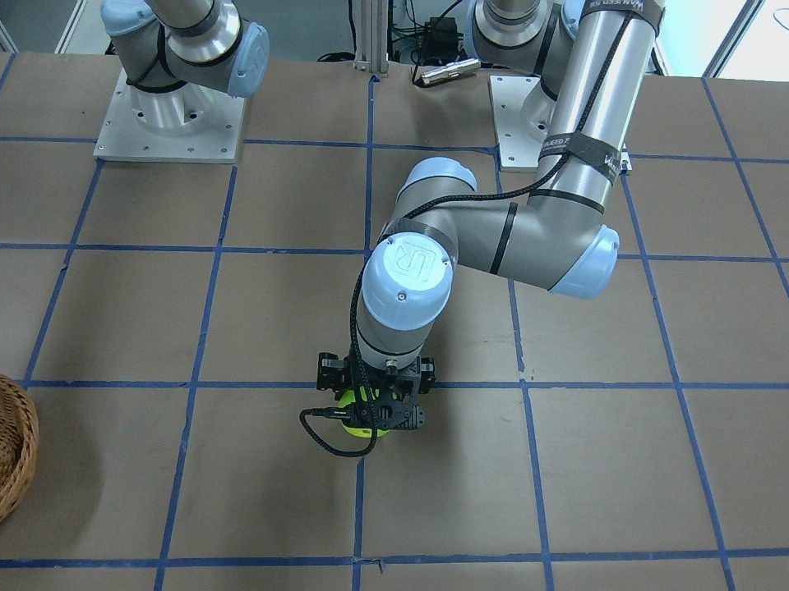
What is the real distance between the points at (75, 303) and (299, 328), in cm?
35.5
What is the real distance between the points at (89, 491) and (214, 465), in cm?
16.2
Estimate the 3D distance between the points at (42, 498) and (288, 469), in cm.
31.9
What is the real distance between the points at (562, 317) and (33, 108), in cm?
106.0
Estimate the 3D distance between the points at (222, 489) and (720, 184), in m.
1.019
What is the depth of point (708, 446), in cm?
83.0
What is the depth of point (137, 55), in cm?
92.3
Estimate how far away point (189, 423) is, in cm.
80.8
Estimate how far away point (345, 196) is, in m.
1.027
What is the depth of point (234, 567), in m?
0.721
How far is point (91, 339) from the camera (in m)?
0.869
